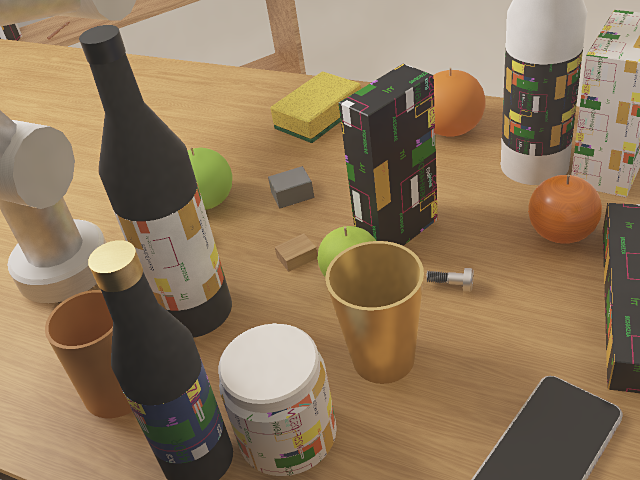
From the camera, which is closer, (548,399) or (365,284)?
(548,399)

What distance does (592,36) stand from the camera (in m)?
2.637

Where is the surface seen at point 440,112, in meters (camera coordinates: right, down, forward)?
(0.141, -0.150, 0.872)

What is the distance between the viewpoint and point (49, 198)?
28.23 inches

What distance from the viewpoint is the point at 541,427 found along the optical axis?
0.591m

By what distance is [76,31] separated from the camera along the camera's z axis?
1718mm

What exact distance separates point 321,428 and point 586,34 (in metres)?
2.447

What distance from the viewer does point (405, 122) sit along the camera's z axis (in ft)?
2.265

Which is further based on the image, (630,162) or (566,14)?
(630,162)

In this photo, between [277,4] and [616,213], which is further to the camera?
[277,4]

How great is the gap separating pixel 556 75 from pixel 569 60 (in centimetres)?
1.8

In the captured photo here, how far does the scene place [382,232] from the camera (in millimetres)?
743

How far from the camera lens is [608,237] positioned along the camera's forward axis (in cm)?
70.0

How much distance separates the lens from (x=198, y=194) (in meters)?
0.652

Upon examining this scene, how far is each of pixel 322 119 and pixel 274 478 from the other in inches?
19.25

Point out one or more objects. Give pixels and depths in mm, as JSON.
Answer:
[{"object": "cup", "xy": [383, 327], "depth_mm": 589}, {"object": "block", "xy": [291, 187], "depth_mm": 841}]

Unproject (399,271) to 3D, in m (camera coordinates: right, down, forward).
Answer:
(0.068, 0.027, 0.637)

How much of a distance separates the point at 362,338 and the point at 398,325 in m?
0.033
